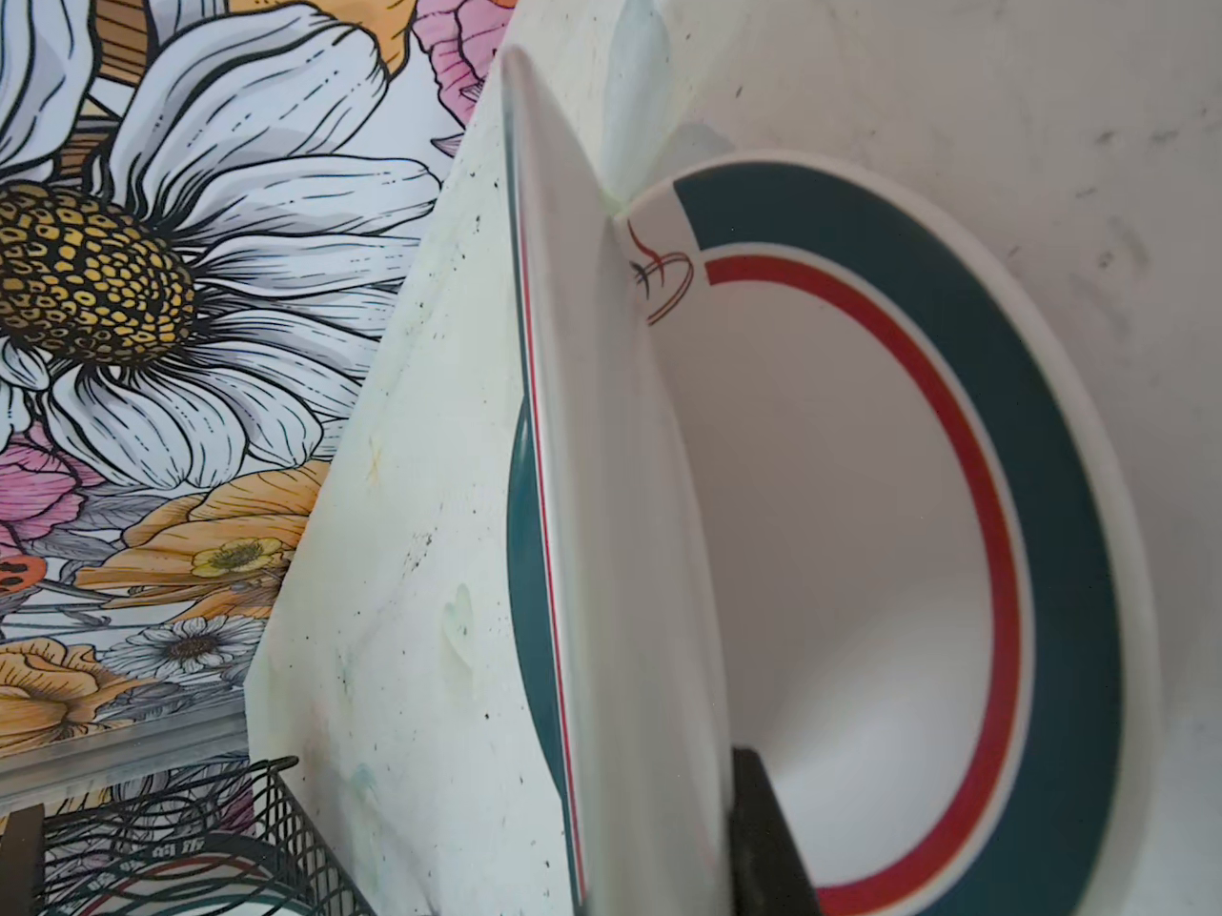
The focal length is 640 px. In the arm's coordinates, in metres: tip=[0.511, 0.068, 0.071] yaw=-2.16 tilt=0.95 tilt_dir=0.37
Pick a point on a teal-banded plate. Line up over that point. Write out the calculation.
Teal-banded plate: pixel (1064, 507)
Where the gripper would land: (885, 688)
Error right in the picture ≈ 0.037 m
Error up in the picture ≈ 0.038 m
Picture right, in the arm's axes = (cos(yaw), sin(yaw)) = (cos(-2.16), sin(-2.16)) = (-0.556, -0.831)
Picture up, in the arm's axes = (-sin(yaw), cos(yaw)) = (0.831, -0.556)
Move = error right × picture right + error up × picture up = 0.037 × (-0.556, -0.831) + 0.038 × (0.831, -0.556) = (0.011, -0.052) m
Goal = tip + move = (0.511, 0.068) + (0.011, -0.052) = (0.522, 0.016) m
Distance to move = √(0.011² + (-0.052)²) = 0.053 m
Already lined up (within 0.02 m)? 0.053 ≥ 0.02, so no
